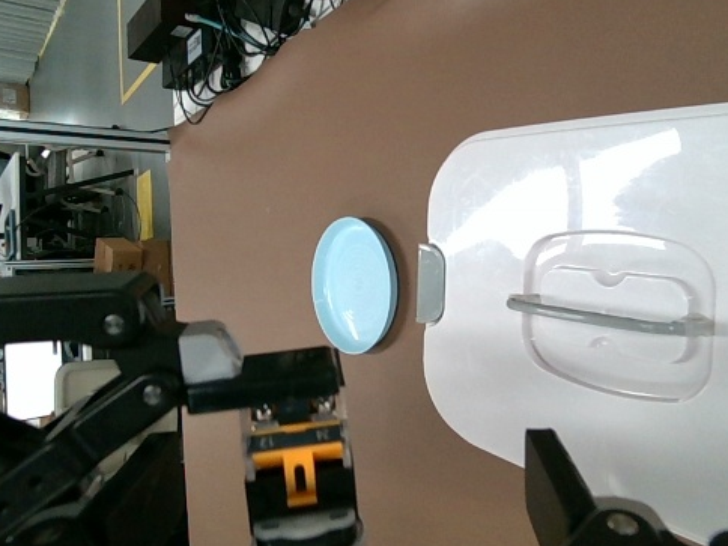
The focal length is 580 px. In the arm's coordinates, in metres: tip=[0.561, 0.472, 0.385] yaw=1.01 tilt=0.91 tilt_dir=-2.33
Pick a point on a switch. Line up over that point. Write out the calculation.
Switch: pixel (295, 458)
Where the gripper would land: (707, 348)
Error right in the picture: about -0.044 m
Error up in the picture: about -0.017 m
Picture right, in the arm's axes = (cos(yaw), sin(yaw)) = (cos(1.01), sin(1.01)) = (0.532, 0.847)
Picture up, in the arm's axes = (-sin(yaw), cos(yaw)) = (-0.847, 0.532)
Move = error right * picture right + error up * picture up = -0.044 * (0.532, 0.847) + (-0.017) * (-0.847, 0.532) = (-0.009, -0.046) m
New position = tip + move = (0.561, 0.472) + (-0.009, -0.046) = (0.552, 0.426) m
Distance to move = sqrt((-0.009)^2 + (-0.046)^2) = 0.047 m
Lined up before moving (within 0.02 m)? 0.047 >= 0.02, so no
